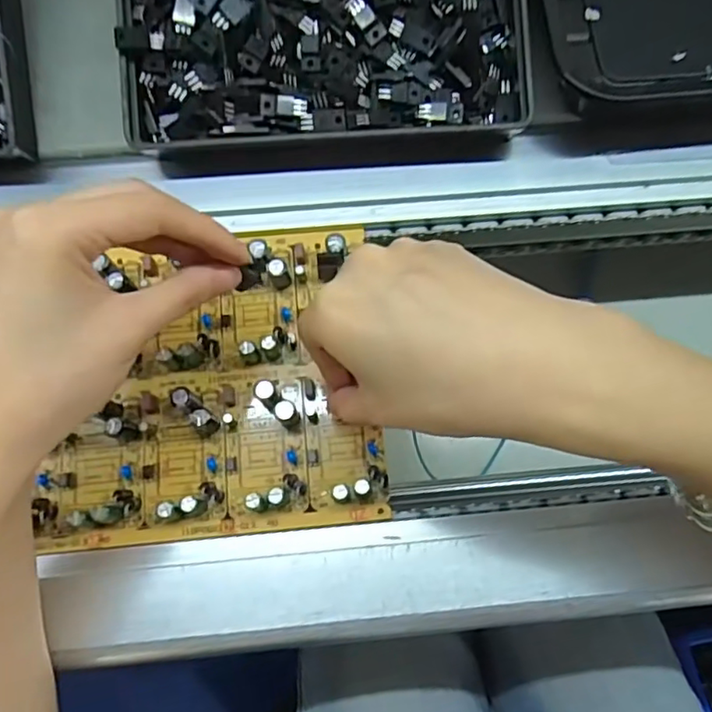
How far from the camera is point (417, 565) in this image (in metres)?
0.262

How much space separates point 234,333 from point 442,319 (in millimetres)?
144

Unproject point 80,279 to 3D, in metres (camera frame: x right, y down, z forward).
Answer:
(-0.089, -0.025, 0.204)

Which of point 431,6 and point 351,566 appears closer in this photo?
point 351,566

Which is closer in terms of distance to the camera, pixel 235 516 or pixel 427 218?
pixel 235 516

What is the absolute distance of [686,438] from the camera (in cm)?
17.6

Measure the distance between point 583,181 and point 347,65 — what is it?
0.136m

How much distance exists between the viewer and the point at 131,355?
0.220 metres

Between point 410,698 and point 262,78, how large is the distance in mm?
382

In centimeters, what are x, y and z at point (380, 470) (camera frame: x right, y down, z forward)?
(1.2, 5.5, 28.4)

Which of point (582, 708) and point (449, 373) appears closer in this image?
point (449, 373)

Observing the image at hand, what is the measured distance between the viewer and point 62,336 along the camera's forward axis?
0.663ft

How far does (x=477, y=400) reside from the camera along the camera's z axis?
0.187m

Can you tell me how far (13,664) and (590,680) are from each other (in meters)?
0.351

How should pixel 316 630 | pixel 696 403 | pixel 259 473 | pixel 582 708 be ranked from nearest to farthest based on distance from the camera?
pixel 696 403 < pixel 316 630 < pixel 259 473 < pixel 582 708

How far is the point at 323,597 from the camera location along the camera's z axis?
260mm

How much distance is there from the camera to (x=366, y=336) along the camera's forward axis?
0.654 feet

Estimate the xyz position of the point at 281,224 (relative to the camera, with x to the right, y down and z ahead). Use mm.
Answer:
(-38, -68, 321)

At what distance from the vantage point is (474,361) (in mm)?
184

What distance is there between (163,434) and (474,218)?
19.3 centimetres

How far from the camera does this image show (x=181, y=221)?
22.1 cm

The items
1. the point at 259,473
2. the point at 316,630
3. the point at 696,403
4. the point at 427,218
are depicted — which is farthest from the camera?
the point at 427,218

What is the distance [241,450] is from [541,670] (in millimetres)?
290
